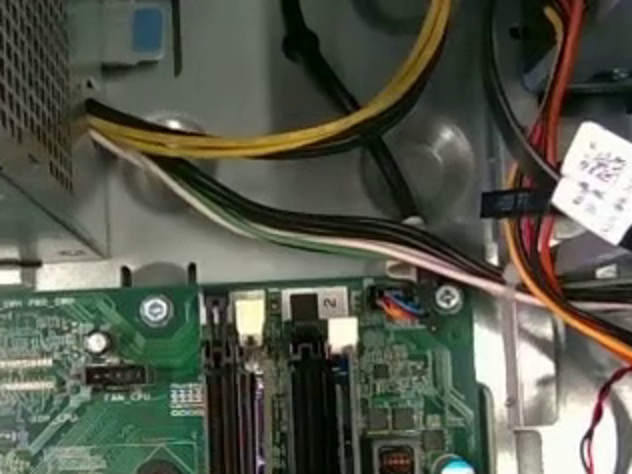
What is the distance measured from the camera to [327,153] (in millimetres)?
186

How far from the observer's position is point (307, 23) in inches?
8.76

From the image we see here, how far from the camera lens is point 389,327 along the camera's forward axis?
0.656 ft

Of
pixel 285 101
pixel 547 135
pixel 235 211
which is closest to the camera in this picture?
pixel 547 135

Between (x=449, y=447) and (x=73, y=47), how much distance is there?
129 mm

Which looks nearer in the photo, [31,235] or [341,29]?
[31,235]

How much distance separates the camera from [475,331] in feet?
0.682

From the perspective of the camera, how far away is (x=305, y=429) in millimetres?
187

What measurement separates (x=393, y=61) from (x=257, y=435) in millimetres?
106

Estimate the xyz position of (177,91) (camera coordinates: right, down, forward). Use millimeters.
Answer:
(-38, -39, 217)

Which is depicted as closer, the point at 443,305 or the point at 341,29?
the point at 443,305

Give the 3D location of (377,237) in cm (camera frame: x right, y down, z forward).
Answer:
(1.5, 0.0, 20.0)

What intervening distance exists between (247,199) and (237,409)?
0.052 metres

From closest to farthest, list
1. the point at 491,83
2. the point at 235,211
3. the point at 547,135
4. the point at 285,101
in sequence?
the point at 491,83, the point at 547,135, the point at 235,211, the point at 285,101

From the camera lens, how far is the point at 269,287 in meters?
0.201

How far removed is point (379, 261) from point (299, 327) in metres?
0.029

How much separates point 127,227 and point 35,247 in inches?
1.27

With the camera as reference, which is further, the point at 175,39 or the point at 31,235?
the point at 175,39

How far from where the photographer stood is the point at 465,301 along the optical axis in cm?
20.2

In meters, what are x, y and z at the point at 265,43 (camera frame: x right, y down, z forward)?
(-0.014, -0.052, 0.221)

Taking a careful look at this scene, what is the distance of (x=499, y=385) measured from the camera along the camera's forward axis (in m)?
0.207

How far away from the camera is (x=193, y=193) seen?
0.634 ft

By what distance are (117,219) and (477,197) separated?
0.311 feet
